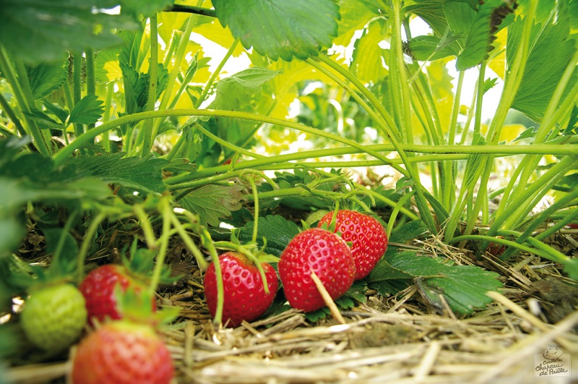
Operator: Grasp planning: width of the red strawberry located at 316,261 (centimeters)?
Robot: 3.4 cm
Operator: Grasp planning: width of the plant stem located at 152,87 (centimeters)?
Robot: 0.5 cm
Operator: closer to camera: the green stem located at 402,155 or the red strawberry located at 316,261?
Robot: the red strawberry
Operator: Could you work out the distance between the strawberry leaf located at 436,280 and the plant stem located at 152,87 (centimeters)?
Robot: 17.6 cm
